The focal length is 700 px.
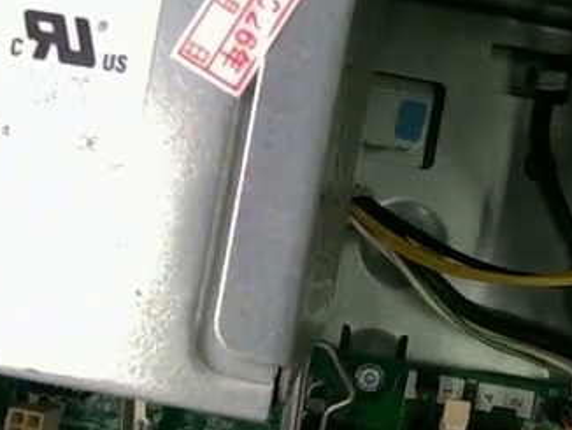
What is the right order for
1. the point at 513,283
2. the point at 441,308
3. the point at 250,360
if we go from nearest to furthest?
the point at 250,360 < the point at 513,283 < the point at 441,308

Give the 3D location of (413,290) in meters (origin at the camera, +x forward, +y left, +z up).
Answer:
(0.206, -0.038, -0.023)

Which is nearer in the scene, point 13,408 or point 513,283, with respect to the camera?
point 513,283

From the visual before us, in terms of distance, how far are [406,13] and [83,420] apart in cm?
15.5

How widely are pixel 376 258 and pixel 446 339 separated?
0.106 feet

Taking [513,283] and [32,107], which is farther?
[513,283]

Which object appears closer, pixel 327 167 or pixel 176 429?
pixel 327 167

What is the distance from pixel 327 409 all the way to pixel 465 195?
0.076 meters

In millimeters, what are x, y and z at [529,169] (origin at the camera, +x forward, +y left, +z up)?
(207, -74, 14)

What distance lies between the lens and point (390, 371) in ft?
0.646

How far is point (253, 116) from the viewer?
0.061 m

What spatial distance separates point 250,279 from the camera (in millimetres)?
60

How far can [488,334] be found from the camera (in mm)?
192

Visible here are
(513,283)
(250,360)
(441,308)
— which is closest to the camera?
(250,360)

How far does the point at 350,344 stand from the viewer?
206mm

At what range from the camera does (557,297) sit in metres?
0.203

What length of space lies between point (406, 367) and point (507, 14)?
112mm

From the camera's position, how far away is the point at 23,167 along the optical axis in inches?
2.48

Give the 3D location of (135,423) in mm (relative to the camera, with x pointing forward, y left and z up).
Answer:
(201, 43, -60)

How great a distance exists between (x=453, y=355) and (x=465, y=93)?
8.0 centimetres

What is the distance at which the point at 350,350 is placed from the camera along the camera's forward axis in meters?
0.206

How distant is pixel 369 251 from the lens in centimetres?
20.9
